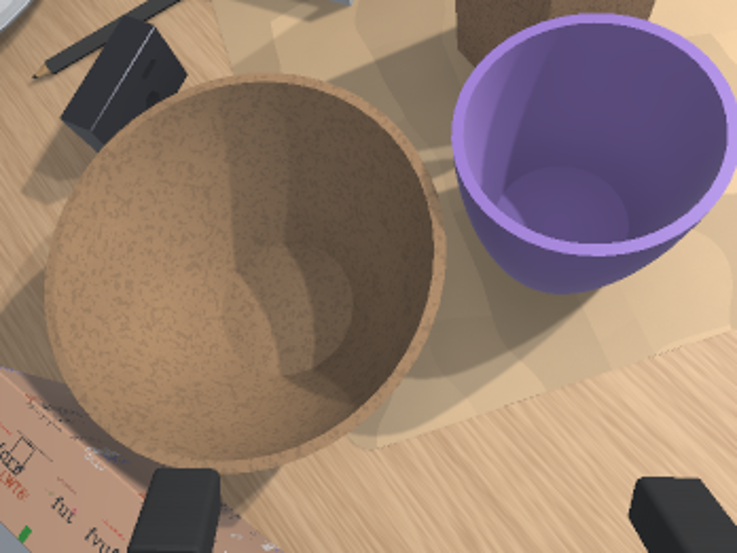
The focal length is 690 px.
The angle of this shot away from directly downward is 19 deg.
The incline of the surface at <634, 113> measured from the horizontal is 82 deg.
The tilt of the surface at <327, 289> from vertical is 90 deg.
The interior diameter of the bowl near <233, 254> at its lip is 0.15m.
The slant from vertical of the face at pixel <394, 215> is 27 deg.
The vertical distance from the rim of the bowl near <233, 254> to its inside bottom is 0.08m.
